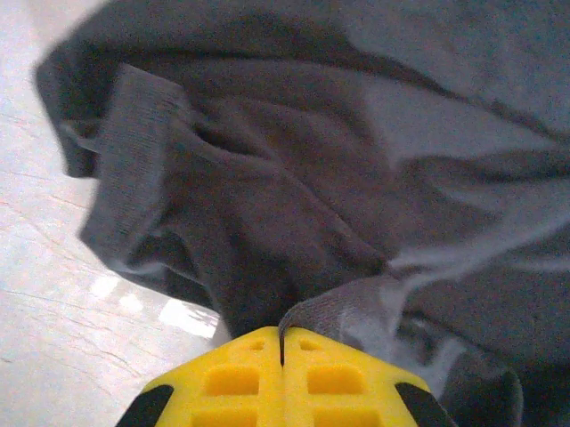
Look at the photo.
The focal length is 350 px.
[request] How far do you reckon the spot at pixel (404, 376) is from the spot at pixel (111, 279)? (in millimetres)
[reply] Roughly 190 mm
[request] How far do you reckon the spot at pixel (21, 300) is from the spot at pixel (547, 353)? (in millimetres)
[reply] Roughly 337 mm
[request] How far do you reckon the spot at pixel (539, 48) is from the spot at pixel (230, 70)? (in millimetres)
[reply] Roughly 177 mm
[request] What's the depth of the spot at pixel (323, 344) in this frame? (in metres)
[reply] Roughly 0.079 m
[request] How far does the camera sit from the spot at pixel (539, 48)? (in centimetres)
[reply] Roughly 19.9 cm
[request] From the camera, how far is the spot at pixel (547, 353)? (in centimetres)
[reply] Roughly 23.3 cm
